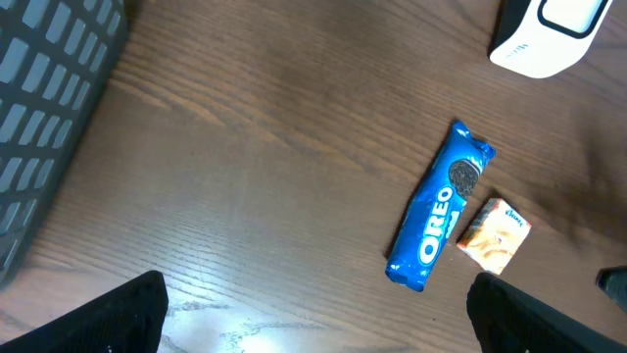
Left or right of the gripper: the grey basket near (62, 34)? Left!
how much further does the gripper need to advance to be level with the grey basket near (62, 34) 16.6 centimetres forward.
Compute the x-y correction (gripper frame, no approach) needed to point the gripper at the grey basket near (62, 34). 17.4 centimetres left; 6.5 centimetres up.
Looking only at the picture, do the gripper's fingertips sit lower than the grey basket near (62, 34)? Yes.
